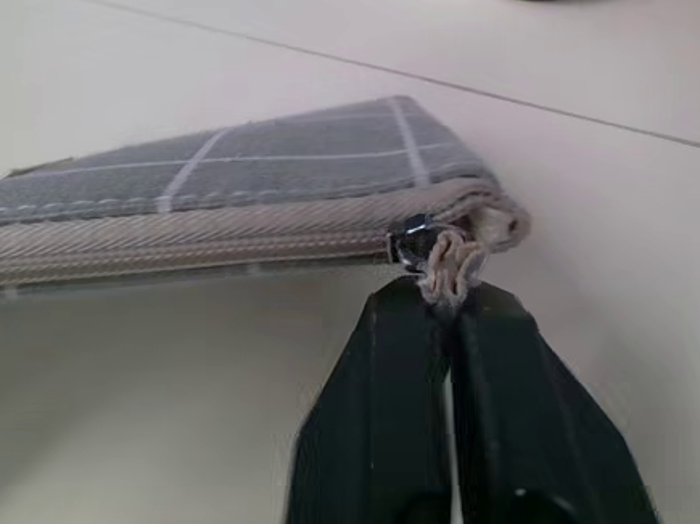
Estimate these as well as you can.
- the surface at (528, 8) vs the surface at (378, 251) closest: the surface at (378, 251)
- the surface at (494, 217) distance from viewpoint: 9.2 cm
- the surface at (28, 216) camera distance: 9.0 cm
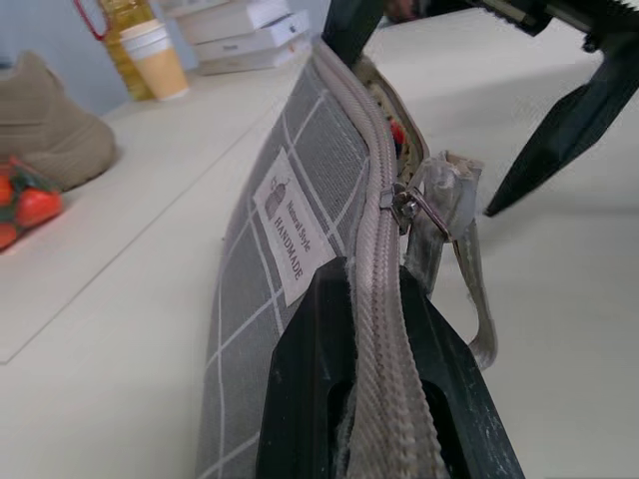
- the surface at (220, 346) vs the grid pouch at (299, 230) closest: the grid pouch at (299, 230)
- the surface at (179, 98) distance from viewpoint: 60.5 cm
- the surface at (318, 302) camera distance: 7.5 cm
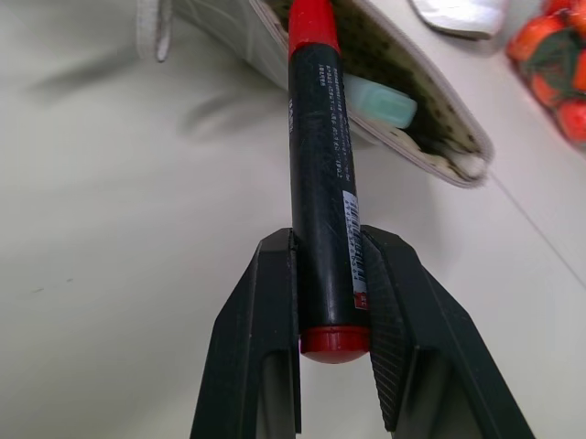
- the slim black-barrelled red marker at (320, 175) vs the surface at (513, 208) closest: the slim black-barrelled red marker at (320, 175)
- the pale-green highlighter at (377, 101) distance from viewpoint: 15.7 cm
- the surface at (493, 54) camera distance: 38.3 cm
